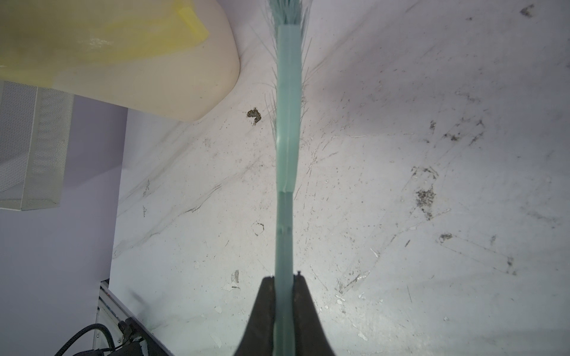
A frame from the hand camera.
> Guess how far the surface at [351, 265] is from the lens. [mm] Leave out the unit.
229
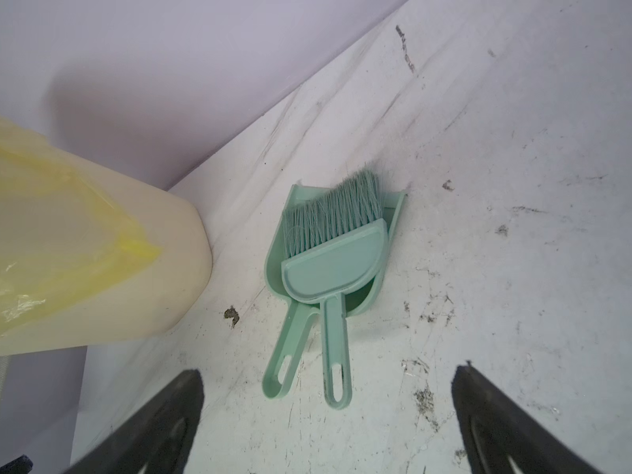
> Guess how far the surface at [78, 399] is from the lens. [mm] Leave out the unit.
619
